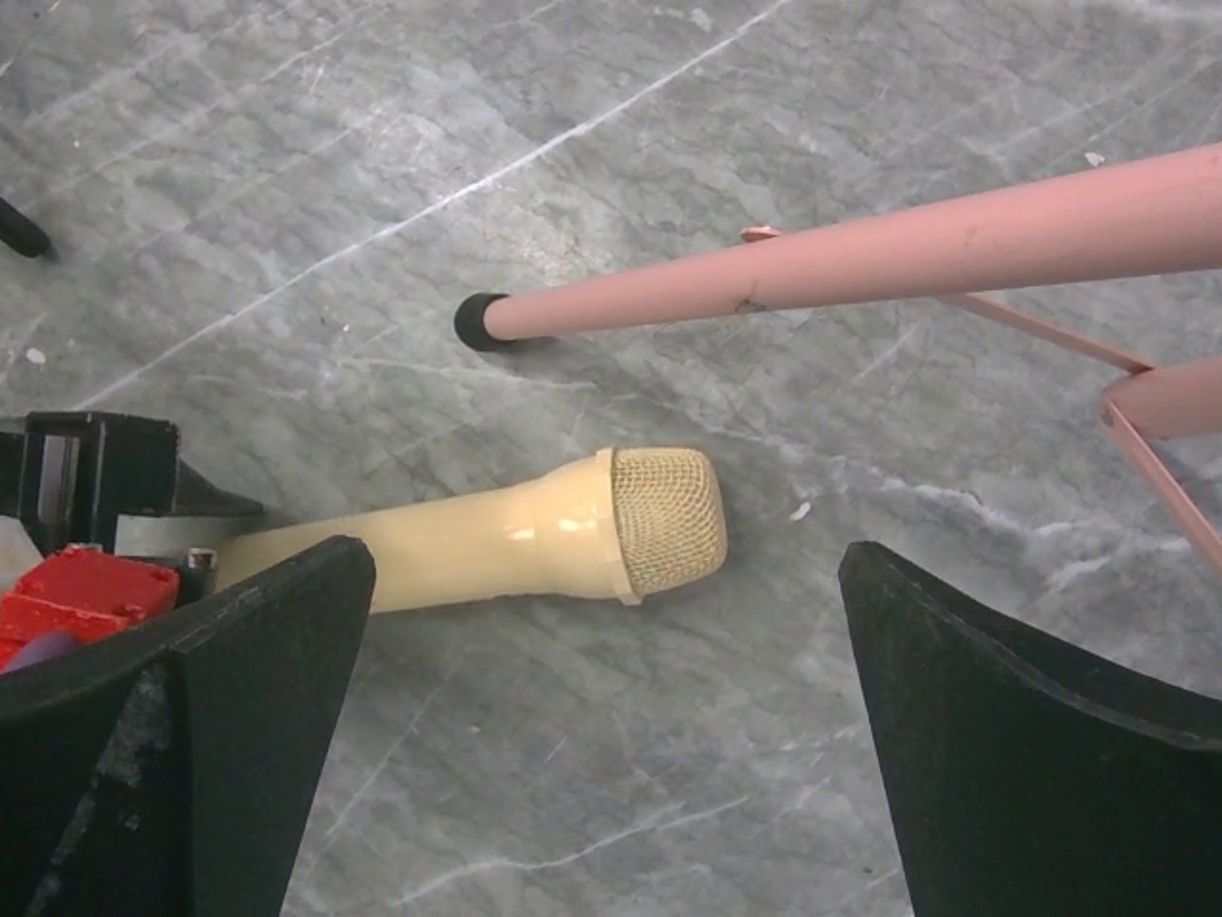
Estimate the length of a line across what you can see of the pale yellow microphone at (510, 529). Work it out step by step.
Actual size ~ 16.1 cm
Opposite edges: (238, 538), (724, 522)
Apparent size = sqrt((724 - 238)**2 + (538 - 522)**2) = 486 px
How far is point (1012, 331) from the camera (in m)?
0.277
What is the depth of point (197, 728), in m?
0.092
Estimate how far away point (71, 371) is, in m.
0.310
